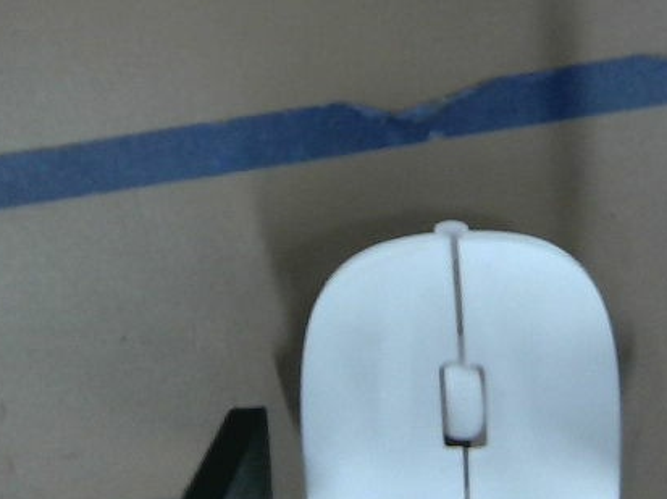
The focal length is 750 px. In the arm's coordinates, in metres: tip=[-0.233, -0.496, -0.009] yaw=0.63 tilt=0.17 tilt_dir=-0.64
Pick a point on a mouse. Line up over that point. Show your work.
Mouse: pixel (461, 401)
Where the gripper would land: (475, 425)
Error right in the image ≈ -0.005 m
Error up in the image ≈ 0.024 m
Image right, in the arm's axes = (cos(yaw), sin(yaw)) = (cos(0.63), sin(0.63)) = (0.808, 0.589)
Image up, in the arm's axes = (-sin(yaw), cos(yaw)) = (-0.589, 0.808)
Move = error right × image right + error up × image up = -0.005 × (0.808, 0.589) + 0.024 × (-0.589, 0.808) = (-0.018, 0.016) m
New position = tip + move = (-0.233, -0.496) + (-0.018, 0.016) = (-0.251, -0.480) m
Distance to move = √((-0.018)² + 0.016²) = 0.024 m
Already lined up (within 0.02 m)? 0.024 ≥ 0.02, so no
